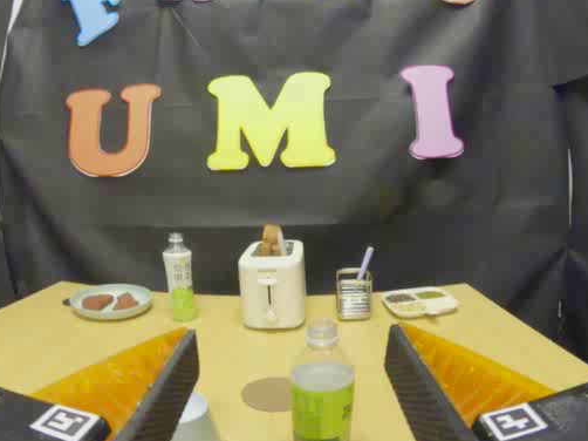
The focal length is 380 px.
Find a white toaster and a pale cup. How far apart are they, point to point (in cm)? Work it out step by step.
White toaster: pixel (272, 282), depth: about 68.2 cm
Pale cup: pixel (192, 432), depth: about 27.1 cm
Offset across the image: about 7.8 cm
Depth offset = 68.2 - 27.1 = 41.1 cm
Total distance = sqrt(offset across the image^2 + depth offset^2) = sqrt(7.8^2 + 41.1^2) = 41.8 cm
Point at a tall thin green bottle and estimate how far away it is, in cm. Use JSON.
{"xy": [178, 279], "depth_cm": 72.5}
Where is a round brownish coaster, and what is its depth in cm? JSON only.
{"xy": [269, 395], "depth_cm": 42.9}
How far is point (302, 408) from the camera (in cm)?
27.6
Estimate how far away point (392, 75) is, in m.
1.019
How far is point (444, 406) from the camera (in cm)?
8.1
